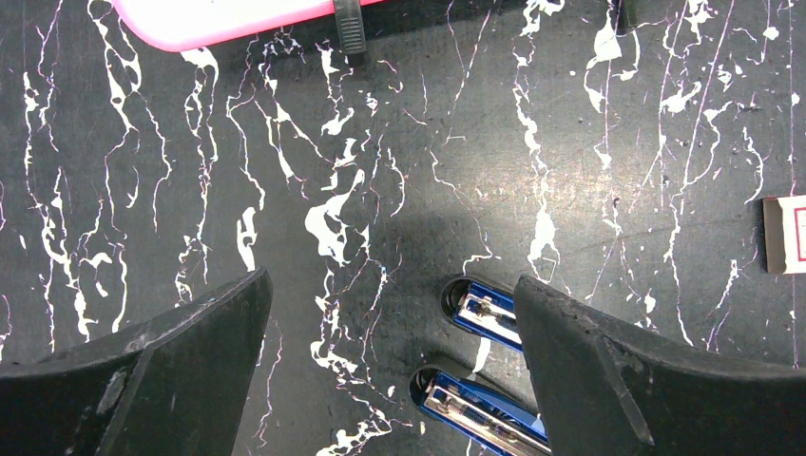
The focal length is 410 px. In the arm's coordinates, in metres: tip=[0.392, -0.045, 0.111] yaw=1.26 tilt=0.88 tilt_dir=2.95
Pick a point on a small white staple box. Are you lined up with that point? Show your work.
Small white staple box: at (784, 209)
Where the gripper would land if lowered vertically: (414, 261)
Offset right in the picture: about 0.186 m
Offset up in the picture: about 0.028 m
Picture right, in the arm's axes = (cos(yaw), sin(yaw)) = (cos(1.26), sin(1.26)) = (0.306, 0.952)
Picture up, in the arm's axes = (-sin(yaw), cos(yaw)) = (-0.952, 0.306)
Move = offset right * picture right + offset up * picture up = 0.186 * (0.306, 0.952) + 0.028 * (-0.952, 0.306) = (0.030, 0.186) m
Target = tip + move = (0.392, -0.045) + (0.030, 0.186) = (0.422, 0.141) m
Length of the move = sqrt(0.030^2 + 0.186^2) = 0.188 m
Lined up (within 0.02 m)? 0.188 >= 0.02, so no
